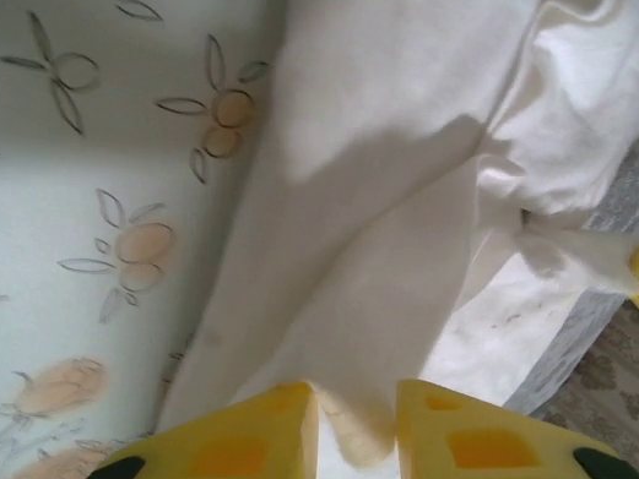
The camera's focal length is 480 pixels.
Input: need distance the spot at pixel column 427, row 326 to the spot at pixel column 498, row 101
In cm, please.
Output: I get 7.4 cm.
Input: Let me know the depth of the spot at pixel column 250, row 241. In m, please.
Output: The spot at pixel column 250, row 241 sits about 0.122 m away.
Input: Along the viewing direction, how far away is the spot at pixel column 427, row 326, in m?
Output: Somewhere near 0.132 m.
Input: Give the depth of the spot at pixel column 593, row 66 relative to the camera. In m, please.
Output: It's about 0.156 m away.
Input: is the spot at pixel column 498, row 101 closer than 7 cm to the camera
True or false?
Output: false
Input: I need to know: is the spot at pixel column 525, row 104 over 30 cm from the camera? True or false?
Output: false
